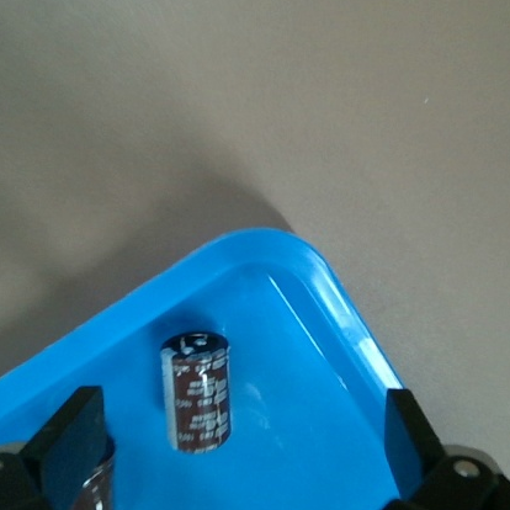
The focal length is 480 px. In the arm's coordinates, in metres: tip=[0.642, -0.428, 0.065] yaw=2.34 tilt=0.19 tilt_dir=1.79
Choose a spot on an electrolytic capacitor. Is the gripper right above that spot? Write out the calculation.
Electrolytic capacitor: pixel (192, 356)
Where the gripper would land: (232, 348)
Error right in the picture ≈ -0.018 m
Error up in the picture ≈ 0.003 m
Picture right, in the arm's axes = (cos(yaw), sin(yaw)) = (cos(2.34), sin(2.34)) = (-0.696, 0.718)
Picture up, in the arm's axes = (-sin(yaw), cos(yaw)) = (-0.718, -0.696)
Move = error right × picture right + error up × picture up = -0.018 × (-0.696, 0.718) + 0.003 × (-0.718, -0.696) = (0.010, -0.015) m
New position = tip + move = (0.642, -0.428) + (0.010, -0.015) = (0.652, -0.443) m
Length of the move = √(0.010² + (-0.015)²) = 0.018 m
Lined up (within 0.02 m)? 0.018 < 0.02, so yes
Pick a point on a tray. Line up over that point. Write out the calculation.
Tray: pixel (302, 458)
Where the gripper would land: (232, 348)
Error right in the picture ≈ 0.036 m
Error up in the picture ≈ -0.072 m
Picture right, in the arm's axes = (cos(yaw), sin(yaw)) = (cos(2.34), sin(2.34)) = (-0.696, 0.718)
Picture up, in the arm's axes = (-sin(yaw), cos(yaw)) = (-0.718, -0.696)
Move = error right × picture right + error up × picture up = 0.036 × (-0.696, 0.718) + (-0.072) × (-0.718, -0.696) = (0.027, 0.076) m
New position = tip + move = (0.642, -0.428) + (0.027, 0.076) = (0.669, -0.352) m
Length of the move = √(0.027² + 0.076²) = 0.081 m
Lined up before the move (within 0.02 m)? 0.081 ≥ 0.02, so no
